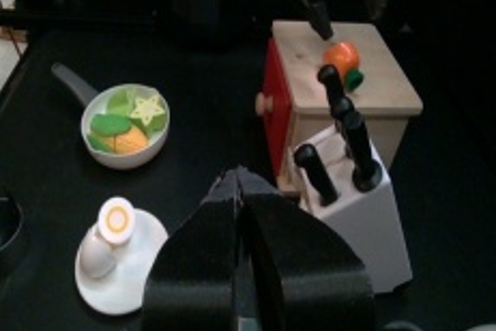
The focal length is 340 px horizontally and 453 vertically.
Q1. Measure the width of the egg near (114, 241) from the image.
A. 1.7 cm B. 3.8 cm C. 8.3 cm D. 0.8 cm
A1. B.

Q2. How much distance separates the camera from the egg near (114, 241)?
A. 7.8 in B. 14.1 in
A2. B.

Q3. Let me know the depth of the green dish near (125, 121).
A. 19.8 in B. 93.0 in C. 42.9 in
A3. A.

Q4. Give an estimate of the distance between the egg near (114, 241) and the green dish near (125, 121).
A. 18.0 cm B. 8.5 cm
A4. A.

